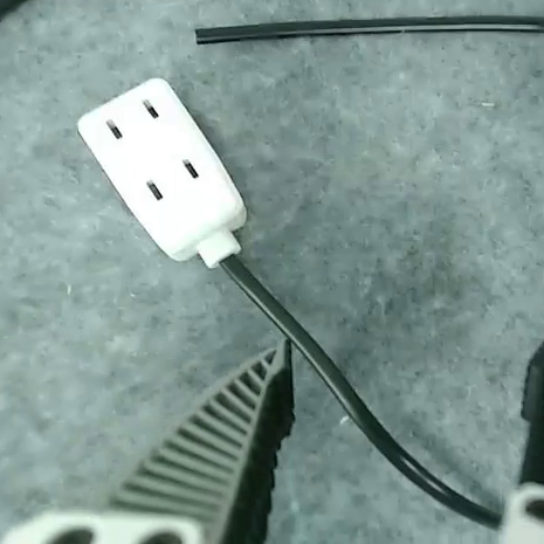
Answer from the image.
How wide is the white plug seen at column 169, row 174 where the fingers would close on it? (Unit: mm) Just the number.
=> 29
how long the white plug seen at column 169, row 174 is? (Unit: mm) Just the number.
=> 56
